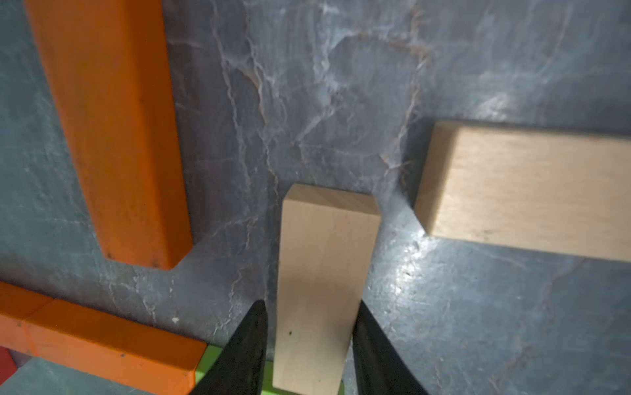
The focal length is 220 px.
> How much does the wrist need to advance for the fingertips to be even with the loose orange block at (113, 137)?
Approximately 1.1 centimeters
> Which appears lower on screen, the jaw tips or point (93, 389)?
Point (93, 389)
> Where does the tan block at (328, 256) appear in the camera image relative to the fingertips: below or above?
Above
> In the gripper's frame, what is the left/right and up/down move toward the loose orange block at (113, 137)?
Left 6.7 centimeters / up 7.0 centimeters
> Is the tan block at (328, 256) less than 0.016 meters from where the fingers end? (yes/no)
No
